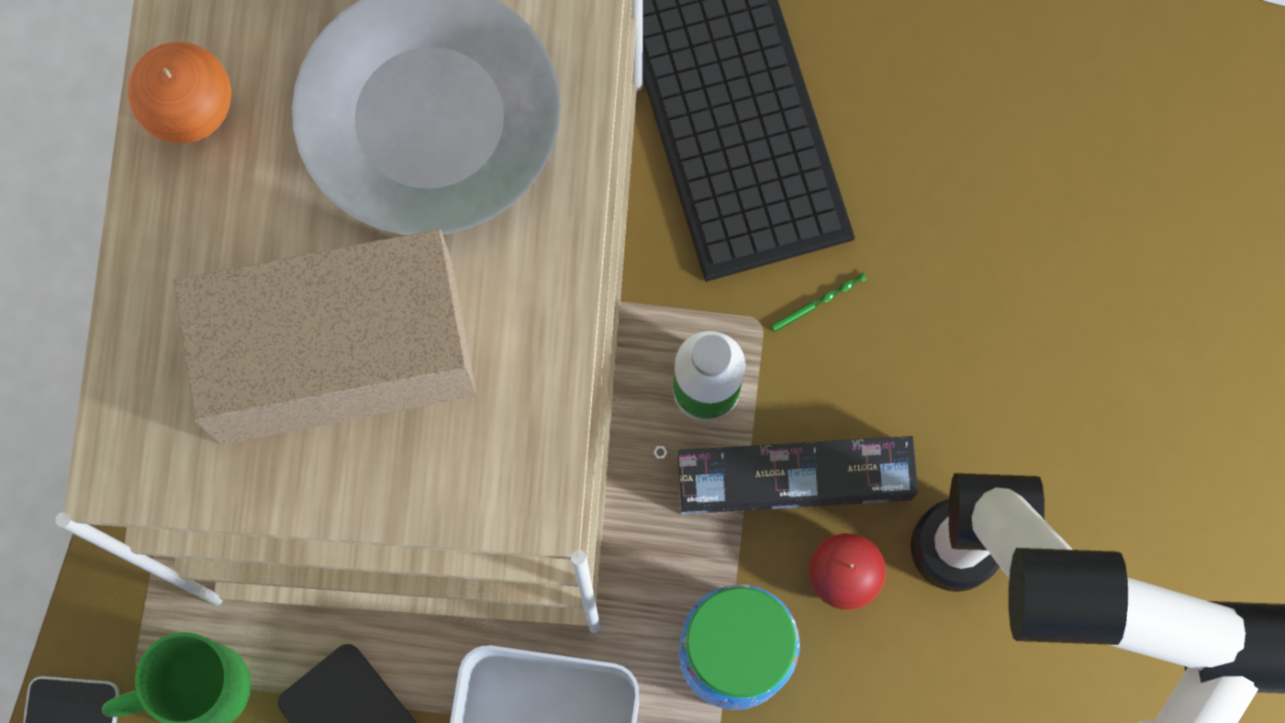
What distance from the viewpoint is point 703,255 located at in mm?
1693

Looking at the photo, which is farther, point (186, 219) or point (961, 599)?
point (961, 599)

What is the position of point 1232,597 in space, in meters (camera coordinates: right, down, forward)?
(0.476, 0.191, 1.646)

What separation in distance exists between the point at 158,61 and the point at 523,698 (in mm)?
640

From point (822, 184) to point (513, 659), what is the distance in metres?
0.468

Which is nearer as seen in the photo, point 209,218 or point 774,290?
point 209,218

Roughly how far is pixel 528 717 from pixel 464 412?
475mm

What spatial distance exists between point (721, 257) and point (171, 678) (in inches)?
22.07

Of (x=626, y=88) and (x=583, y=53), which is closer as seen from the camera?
(x=583, y=53)

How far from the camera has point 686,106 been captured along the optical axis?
172.2cm

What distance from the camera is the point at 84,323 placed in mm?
2413

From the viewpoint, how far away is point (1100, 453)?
167.1 cm

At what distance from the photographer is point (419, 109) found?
125.5cm

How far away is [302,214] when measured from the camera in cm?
124.5

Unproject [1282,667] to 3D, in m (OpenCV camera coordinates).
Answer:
(0.388, 0.186, 1.236)

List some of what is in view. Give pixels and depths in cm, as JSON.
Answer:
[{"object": "bottle", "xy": [708, 376], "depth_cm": 156.6}, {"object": "keyboard", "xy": [740, 133], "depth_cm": 171.7}]

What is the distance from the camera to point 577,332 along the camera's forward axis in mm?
1229

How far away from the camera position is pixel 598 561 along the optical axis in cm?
163.8
